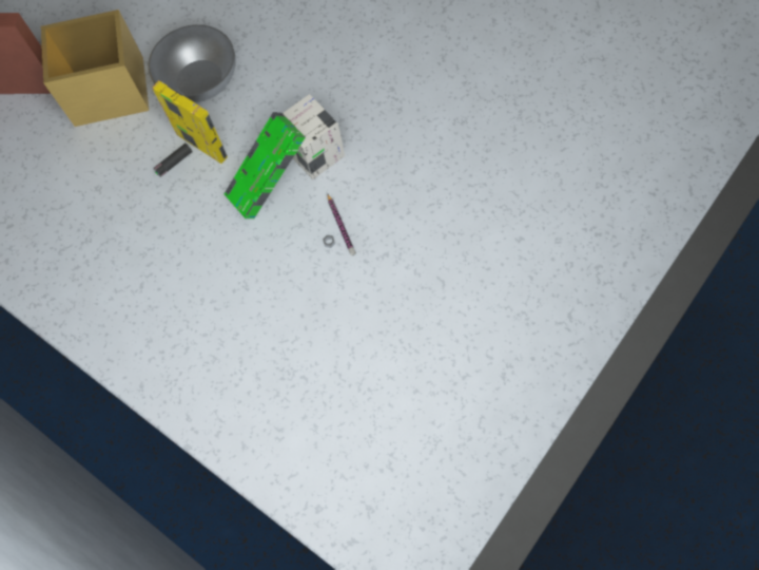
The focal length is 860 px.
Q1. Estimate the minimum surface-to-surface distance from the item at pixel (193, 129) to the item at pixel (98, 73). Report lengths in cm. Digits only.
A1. 5.4

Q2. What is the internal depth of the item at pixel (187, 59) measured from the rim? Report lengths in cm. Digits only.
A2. 3.8

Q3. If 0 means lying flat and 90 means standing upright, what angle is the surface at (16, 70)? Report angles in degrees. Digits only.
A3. 90

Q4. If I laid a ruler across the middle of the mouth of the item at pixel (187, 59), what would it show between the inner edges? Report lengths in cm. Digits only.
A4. 10.3

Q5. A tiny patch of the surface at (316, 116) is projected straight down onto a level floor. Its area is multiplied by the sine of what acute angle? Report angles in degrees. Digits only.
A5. 90

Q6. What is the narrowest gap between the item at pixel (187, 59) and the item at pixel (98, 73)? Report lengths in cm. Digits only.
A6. 1.4

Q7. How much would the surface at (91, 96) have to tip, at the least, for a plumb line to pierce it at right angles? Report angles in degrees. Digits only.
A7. 90

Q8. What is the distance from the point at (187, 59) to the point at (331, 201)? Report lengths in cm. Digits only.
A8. 28.6

